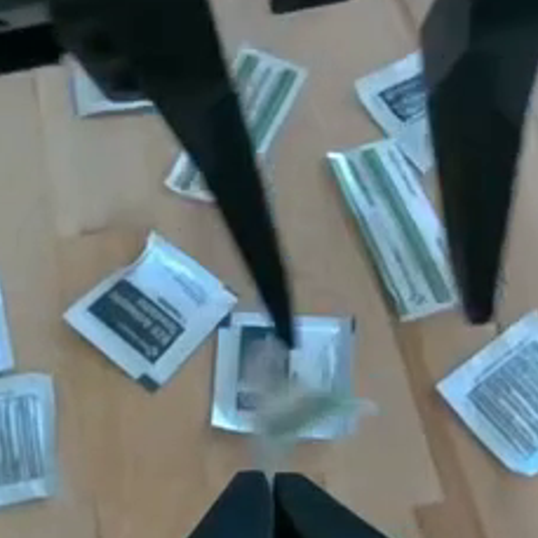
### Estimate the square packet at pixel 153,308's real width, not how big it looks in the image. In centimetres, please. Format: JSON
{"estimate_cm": 5.6}

